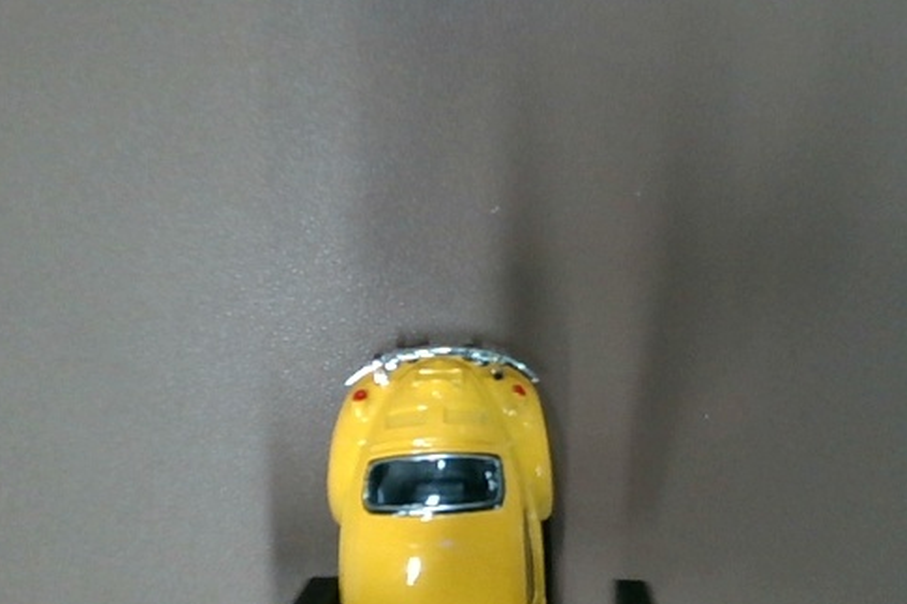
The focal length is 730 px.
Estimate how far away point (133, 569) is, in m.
0.16
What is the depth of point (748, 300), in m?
0.16
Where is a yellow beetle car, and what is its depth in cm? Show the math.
Pixel: (440, 490)
Endpoints: (339, 568), (543, 562)
Size in pixels = √((543 - 339)² + (568 - 562)²) = 204 px
Physical size ≈ 3.9 cm
Depth = focal length · physical size / size in pixels = 730 · 3.9 / 204 = 14.0 cm
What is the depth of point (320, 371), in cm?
15.4
